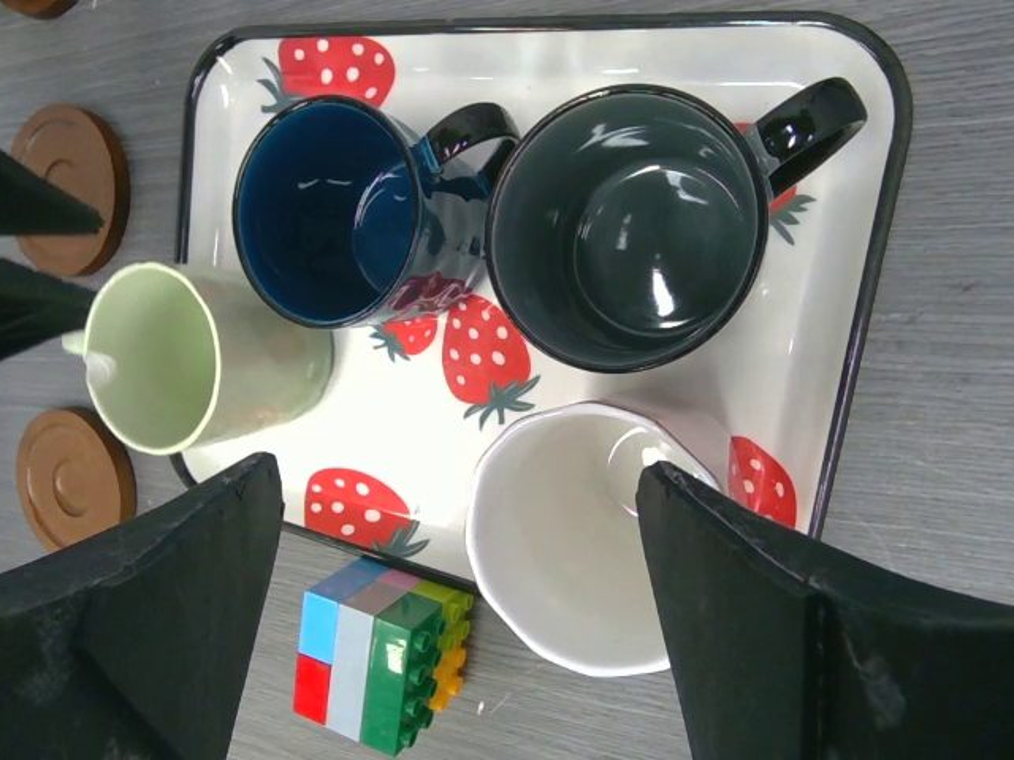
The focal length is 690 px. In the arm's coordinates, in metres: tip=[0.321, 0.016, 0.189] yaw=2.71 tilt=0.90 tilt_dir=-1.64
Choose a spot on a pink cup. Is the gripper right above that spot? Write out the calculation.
Pink cup: pixel (569, 539)
Where the gripper would land: (557, 435)
Offset right in the image ≈ -0.004 m
Offset up in the image ≈ -0.040 m
Image right, in the arm's axes = (cos(yaw), sin(yaw)) = (cos(2.71), sin(2.71)) = (-0.908, 0.418)
Image up, in the arm's axes = (-sin(yaw), cos(yaw)) = (-0.418, -0.908)
Move = offset right * image right + offset up * image up = -0.004 * (-0.908, 0.418) + (-0.040) * (-0.418, -0.908) = (0.020, 0.035) m
New position = tip + move = (0.321, 0.016) + (0.020, 0.035) = (0.341, 0.051) m
Distance to move = sqrt(0.020^2 + 0.035^2) = 0.040 m
Lined up (within 0.02 m)? 0.040 >= 0.02, so no
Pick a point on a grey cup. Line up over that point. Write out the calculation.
Grey cup: pixel (625, 230)
Where the gripper would land: (557, 435)
Offset right in the image ≈ 0.003 m
Offset up in the image ≈ 0.080 m
Image right, in the arm's axes = (cos(yaw), sin(yaw)) = (cos(2.71), sin(2.71)) = (-0.908, 0.418)
Image up, in the arm's axes = (-sin(yaw), cos(yaw)) = (-0.418, -0.908)
Move = offset right * image right + offset up * image up = 0.003 * (-0.908, 0.418) + 0.080 * (-0.418, -0.908) = (-0.036, -0.071) m
New position = tip + move = (0.321, 0.016) + (-0.036, -0.071) = (0.285, -0.055) m
Distance to move = sqrt((-0.036)^2 + (-0.071)^2) = 0.080 m
Lined up before the move (within 0.02 m)? 0.080 >= 0.02, so no
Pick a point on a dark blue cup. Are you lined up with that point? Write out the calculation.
Dark blue cup: pixel (324, 214)
Where the gripper would land: (557, 435)
Offset right in the image ≈ -0.131 m
Offset up in the image ≈ 0.091 m
Image right, in the arm's axes = (cos(yaw), sin(yaw)) = (cos(2.71), sin(2.71)) = (-0.908, 0.418)
Image up, in the arm's axes = (-sin(yaw), cos(yaw)) = (-0.418, -0.908)
Move = offset right * image right + offset up * image up = -0.131 * (-0.908, 0.418) + 0.091 * (-0.418, -0.908) = (0.081, -0.137) m
New position = tip + move = (0.321, 0.016) + (0.081, -0.137) = (0.402, -0.121) m
Distance to move = sqrt(0.081^2 + (-0.137)^2) = 0.159 m
Lined up (within 0.02 m)? 0.159 >= 0.02, so no
